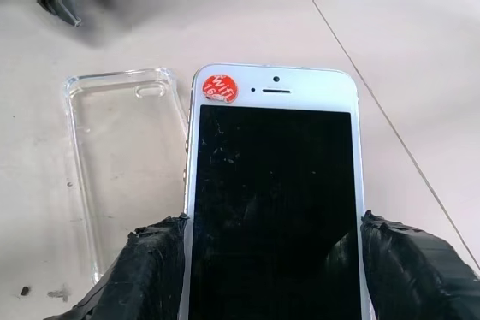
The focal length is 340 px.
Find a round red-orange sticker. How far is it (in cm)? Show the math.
Location: (219, 87)
Edges: (203, 88), (237, 88)
Apparent size = 237 - 203 = 34 px
Actual size ≈ 1.2 cm
Distance from the camera = focal length * actual size / apparent size = 340 * 1.2 / 34 = 12.0 cm
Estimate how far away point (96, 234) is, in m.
0.144
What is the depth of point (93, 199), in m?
0.151
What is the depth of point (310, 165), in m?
0.111
